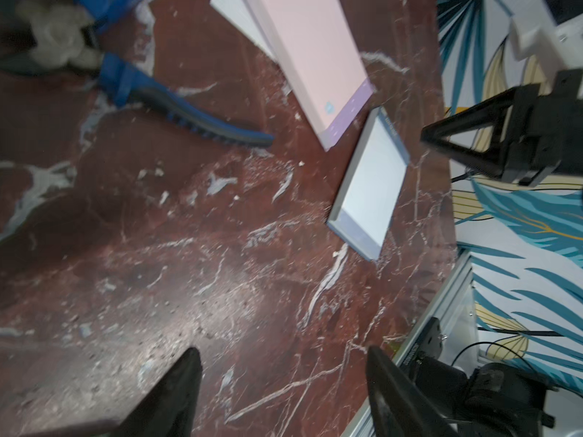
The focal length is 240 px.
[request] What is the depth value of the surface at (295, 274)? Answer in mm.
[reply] Its depth is about 235 millimeters.
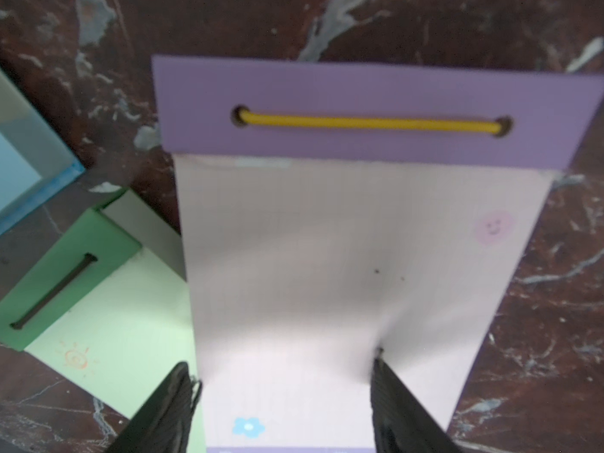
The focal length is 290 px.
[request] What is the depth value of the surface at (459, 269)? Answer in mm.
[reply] Its depth is about 89 millimeters.
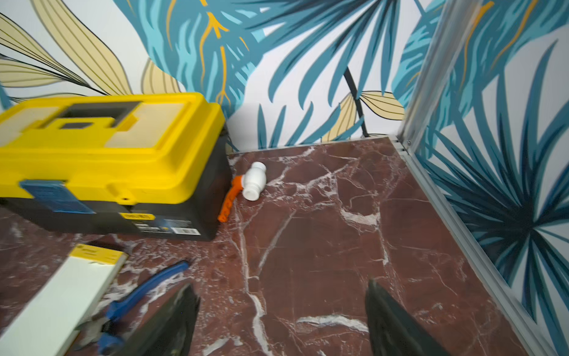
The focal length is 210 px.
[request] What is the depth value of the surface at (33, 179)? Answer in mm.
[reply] Its depth is about 243 millimeters.
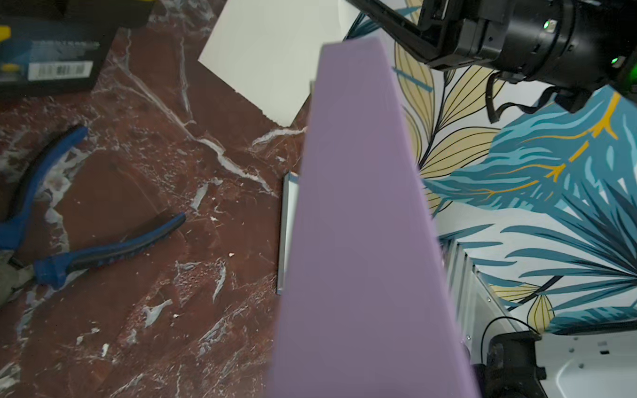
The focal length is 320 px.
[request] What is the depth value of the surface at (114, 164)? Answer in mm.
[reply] Its depth is about 300 millimeters.
